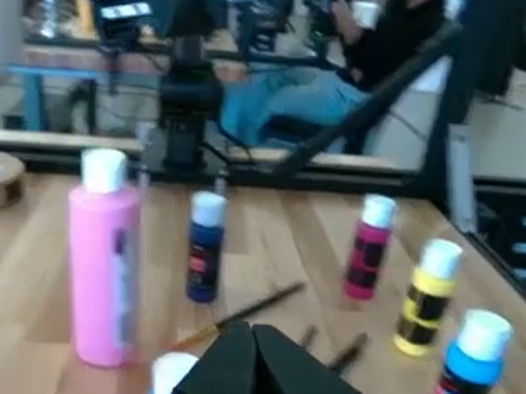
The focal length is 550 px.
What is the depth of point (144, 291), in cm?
52.1
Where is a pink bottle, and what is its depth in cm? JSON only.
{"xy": [104, 200], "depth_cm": 36.3}
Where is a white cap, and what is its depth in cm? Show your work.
Position in the image: (486, 332)
Edges: (462, 329), (506, 343)
Apparent size = √((506 - 462)² + (343 - 329)²) = 46 px
Real size ≈ 2.7 cm
Depth = focal length × real size / apparent size = 550 × 2.7 / 46 = 32.3 cm
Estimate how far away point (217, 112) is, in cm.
73.9
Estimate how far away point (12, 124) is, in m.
2.186
